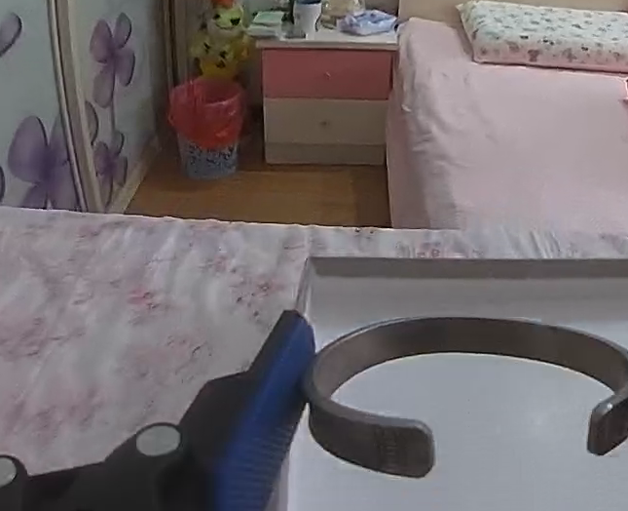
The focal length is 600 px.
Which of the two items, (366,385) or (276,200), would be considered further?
(276,200)

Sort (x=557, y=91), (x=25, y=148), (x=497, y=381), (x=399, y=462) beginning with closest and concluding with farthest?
(x=399, y=462)
(x=497, y=381)
(x=25, y=148)
(x=557, y=91)

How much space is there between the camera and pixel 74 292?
0.400m

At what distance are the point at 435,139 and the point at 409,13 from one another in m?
0.961

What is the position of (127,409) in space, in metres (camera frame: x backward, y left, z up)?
(-0.319, 0.108, -0.086)

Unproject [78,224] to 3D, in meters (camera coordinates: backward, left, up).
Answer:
(-0.469, 0.197, 0.019)

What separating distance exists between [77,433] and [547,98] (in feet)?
4.852

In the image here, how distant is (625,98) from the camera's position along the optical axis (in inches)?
58.58

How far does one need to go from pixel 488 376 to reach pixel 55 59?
4.694ft

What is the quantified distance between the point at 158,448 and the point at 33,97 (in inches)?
57.17

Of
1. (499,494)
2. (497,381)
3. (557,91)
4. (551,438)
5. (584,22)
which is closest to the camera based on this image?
(499,494)

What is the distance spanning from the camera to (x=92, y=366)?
13.52 inches

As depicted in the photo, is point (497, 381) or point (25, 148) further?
point (25, 148)

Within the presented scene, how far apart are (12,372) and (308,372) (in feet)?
0.978

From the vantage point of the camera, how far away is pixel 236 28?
196.2 centimetres

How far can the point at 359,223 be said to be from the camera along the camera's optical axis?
1.801 metres

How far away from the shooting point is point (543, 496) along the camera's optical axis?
0.259 meters

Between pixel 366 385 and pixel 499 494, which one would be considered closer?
pixel 499 494

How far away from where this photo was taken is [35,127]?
134.2 cm

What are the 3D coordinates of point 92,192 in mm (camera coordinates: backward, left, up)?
(-1628, 641, 156)

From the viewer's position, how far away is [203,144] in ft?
6.429

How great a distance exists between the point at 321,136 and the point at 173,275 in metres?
1.683

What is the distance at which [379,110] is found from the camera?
77.27 inches
